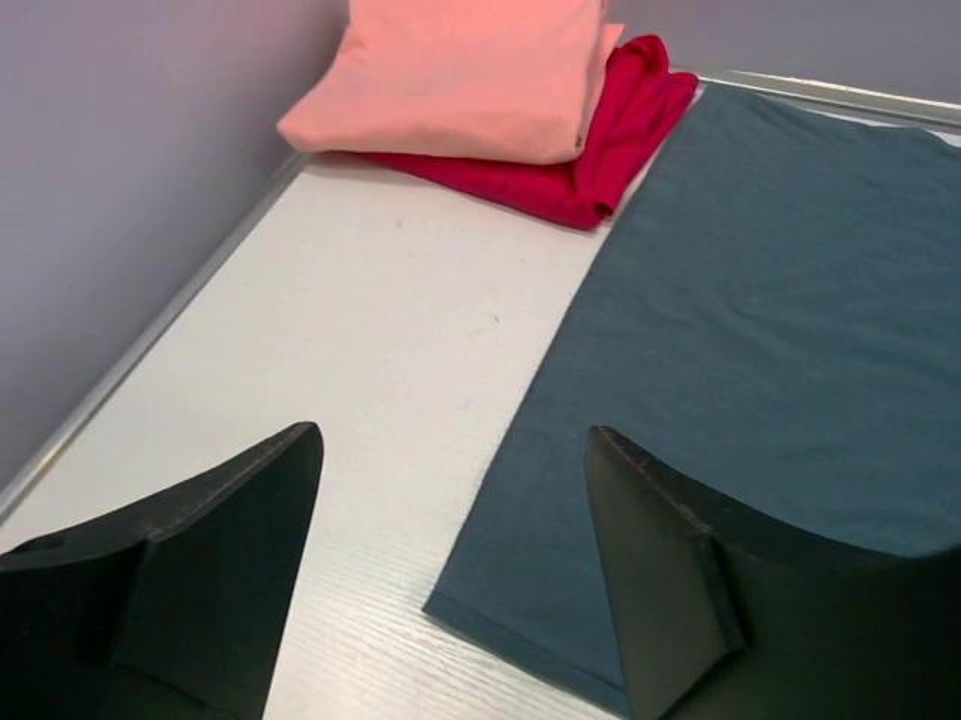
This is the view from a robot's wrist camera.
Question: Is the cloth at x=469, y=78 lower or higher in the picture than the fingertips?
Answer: The cloth at x=469, y=78 is higher in the picture.

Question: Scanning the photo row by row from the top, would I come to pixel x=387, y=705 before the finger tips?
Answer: No.

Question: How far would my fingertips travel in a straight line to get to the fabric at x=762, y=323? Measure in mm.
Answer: The fabric at x=762, y=323 is 275 mm away.

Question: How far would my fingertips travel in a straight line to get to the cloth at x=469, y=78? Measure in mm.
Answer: Approximately 370 mm.

